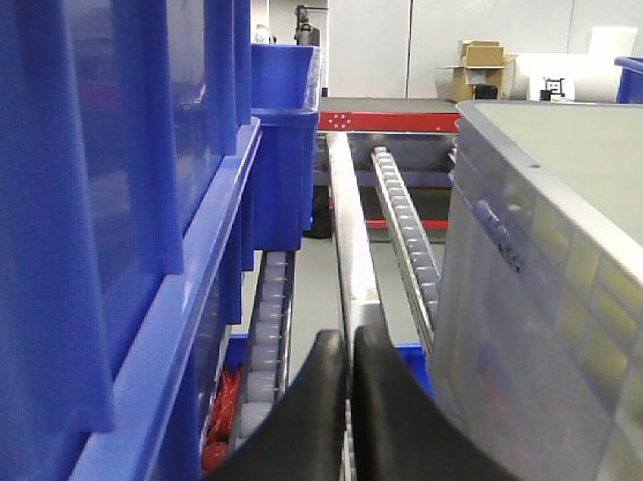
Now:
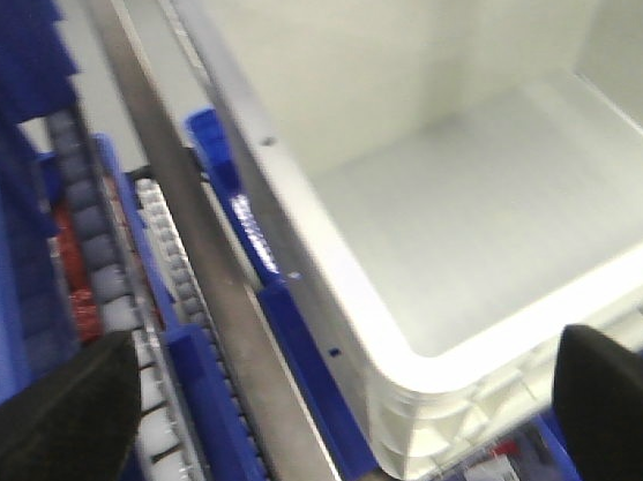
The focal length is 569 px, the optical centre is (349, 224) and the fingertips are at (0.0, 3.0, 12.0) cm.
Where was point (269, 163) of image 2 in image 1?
[534, 176]
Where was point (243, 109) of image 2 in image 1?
[508, 151]
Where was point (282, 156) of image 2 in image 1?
[549, 177]
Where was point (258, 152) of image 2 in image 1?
[524, 170]
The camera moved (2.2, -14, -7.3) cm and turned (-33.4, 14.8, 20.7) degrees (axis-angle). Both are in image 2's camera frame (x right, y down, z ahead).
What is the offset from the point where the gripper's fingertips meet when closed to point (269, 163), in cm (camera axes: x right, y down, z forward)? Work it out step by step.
Match in image 1: (534, 176)
Lens distortion: small
With the camera's turn undone = (534, 176) rotated by (33.4, -14.8, -20.7) degrees = (304, -262)
Shift in y = -262 − 163 = -425 px
Pixels from centre = -262 − 224 = -486 px
Depth = (focal length × move down − pixels from centre × move ahead) ÷ shift = (569 × (-14) − (-486) × (-7.3)) ÷ (-425) = (-7966 − 3547.8) ÷ (-425) = -11513.8 ÷ (-425) = 27.1 cm
Right of the camera = (x − centre x) × depth ÷ focal length = (269 − 349) × 27.1 ÷ 569 = -3.8 cm
Down from the camera = (y − centre y) × depth ÷ focal length = (163 − 224) × 27.1 ÷ 569 = -2.9 cm
Offset = (right, down, depth) − fingertips = (-3.8, -2.9, 27.1) − (0.0, 3.0, 12.0) = (-3.8, -5.9, 15.1) cm
Between the fingers? no
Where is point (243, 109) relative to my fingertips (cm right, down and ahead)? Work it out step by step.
Match in image 1: (508, 151)
Lens distortion: small
With the camera's turn undone = (508, 151) rotated by (33.4, -14.8, -20.7) degrees = (263, -293)
Shift in y = -293 − 109 = -402 px
Pixels from centre = -293 − 224 = -517 px
Depth = (focal length × move down − pixels from centre × move ahead) ÷ shift = (569 × (-14) − (-517) × (-7.3)) ÷ (-402) = (-7966 − 3774.1) ÷ (-402) = -11740.1 ÷ (-402) = 29.2 cm
Right of the camera = (x − centre x) × depth ÷ focal length = (243 − 349) × 29.2 ÷ 569 = -5.4 cm
Down from the camera = (y − centre y) × depth ÷ focal length = (109 − 224) × 29.2 ÷ 569 = -5.9 cm
Offset = (right, down, depth) − fingertips = (-5.4, -5.9, 29.2) − (0.0, 3.0, 12.0) = (-5.4, -8.9, 17.2) cm
Between the fingers? no
